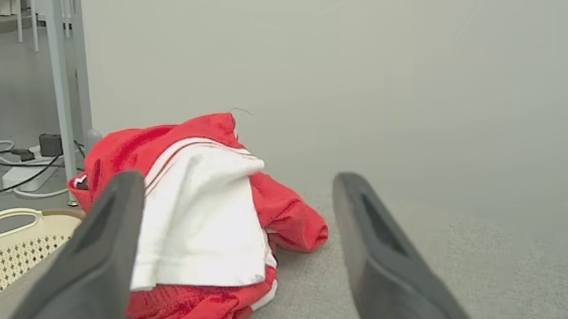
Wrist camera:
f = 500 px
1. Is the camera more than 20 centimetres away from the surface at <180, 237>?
Yes
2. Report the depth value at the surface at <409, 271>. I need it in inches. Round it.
3 inches, roughly.
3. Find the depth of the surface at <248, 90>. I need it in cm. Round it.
Roughly 82 centimetres.
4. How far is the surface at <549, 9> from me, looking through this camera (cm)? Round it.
Roughly 64 centimetres from the viewpoint.
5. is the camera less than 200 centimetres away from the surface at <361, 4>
Yes
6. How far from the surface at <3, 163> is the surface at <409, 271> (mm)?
~1480 millimetres
